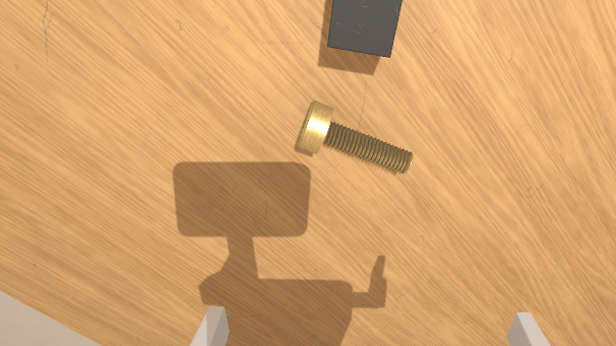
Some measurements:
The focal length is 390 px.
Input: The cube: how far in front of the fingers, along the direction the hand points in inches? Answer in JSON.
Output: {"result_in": 5.0}
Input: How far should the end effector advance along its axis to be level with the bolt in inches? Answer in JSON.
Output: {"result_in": 5.5}
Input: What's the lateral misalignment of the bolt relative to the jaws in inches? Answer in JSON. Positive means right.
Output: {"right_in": -0.3}
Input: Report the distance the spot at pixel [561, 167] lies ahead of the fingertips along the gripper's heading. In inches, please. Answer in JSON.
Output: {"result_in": 6.3}
